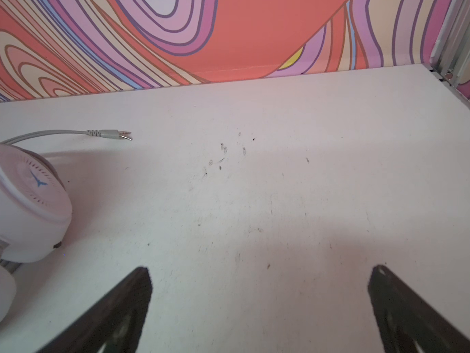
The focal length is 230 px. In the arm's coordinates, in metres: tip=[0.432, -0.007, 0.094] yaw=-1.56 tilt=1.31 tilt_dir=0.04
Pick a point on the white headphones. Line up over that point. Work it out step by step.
White headphones: at (17, 206)
Going straight down, the gripper lands at: (270, 331)
Offset right in the image ≈ -0.170 m
Offset up in the image ≈ 0.058 m
Image right, in the arm's axes = (cos(yaw), sin(yaw)) = (cos(-1.56), sin(-1.56)) = (0.011, -1.000)
Image up, in the arm's axes = (-sin(yaw), cos(yaw)) = (1.000, 0.011)
Move = offset right * image right + offset up * image up = -0.170 * (0.011, -1.000) + 0.058 * (1.000, 0.011) = (0.056, 0.171) m
Target = tip + move = (0.432, -0.007) + (0.056, 0.171) = (0.488, 0.164) m
Distance to move = sqrt(0.056^2 + 0.171^2) = 0.180 m
Lined up to begin with (within 0.02 m)? 0.180 >= 0.02, so no
